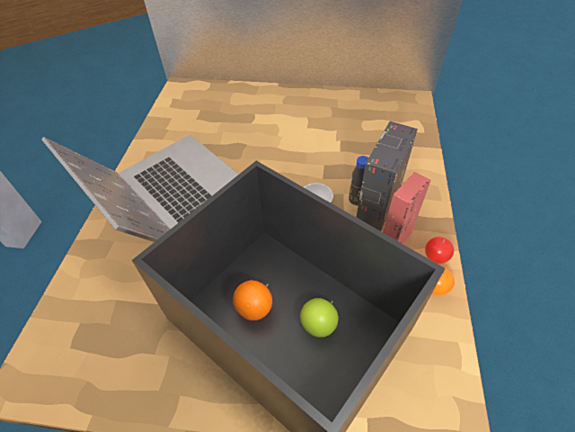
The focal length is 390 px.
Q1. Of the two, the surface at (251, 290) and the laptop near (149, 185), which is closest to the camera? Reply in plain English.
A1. The surface at (251, 290) is nearer.

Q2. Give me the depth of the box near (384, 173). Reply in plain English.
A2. 793 millimetres.

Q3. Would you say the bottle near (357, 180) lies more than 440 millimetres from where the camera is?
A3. Yep.

